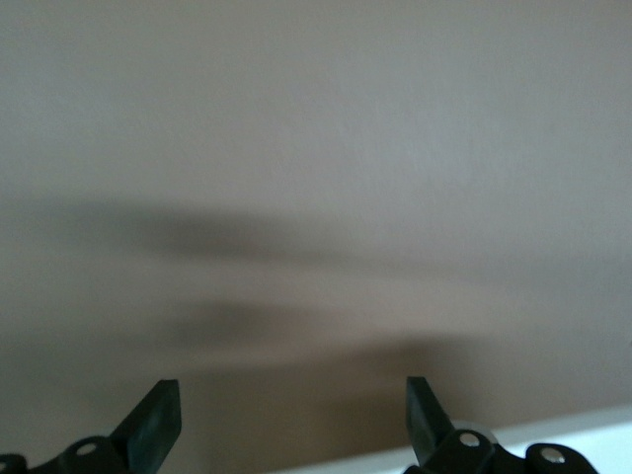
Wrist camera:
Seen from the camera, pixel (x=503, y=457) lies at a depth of 0.102 m.
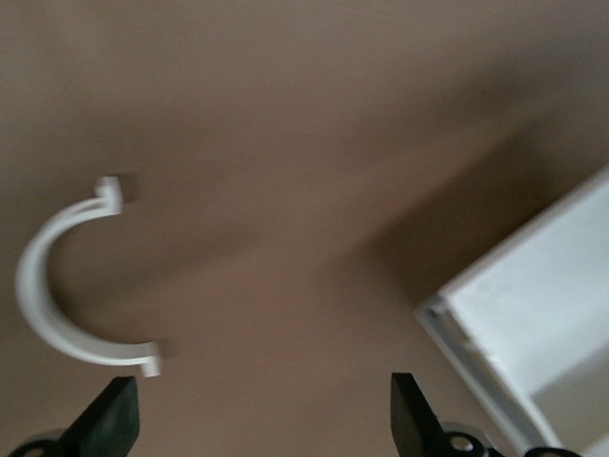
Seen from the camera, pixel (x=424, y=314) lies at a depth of 0.481 m.
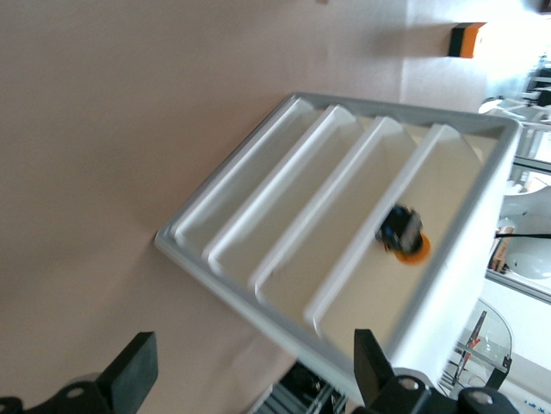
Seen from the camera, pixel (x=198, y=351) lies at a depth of 0.513 m.
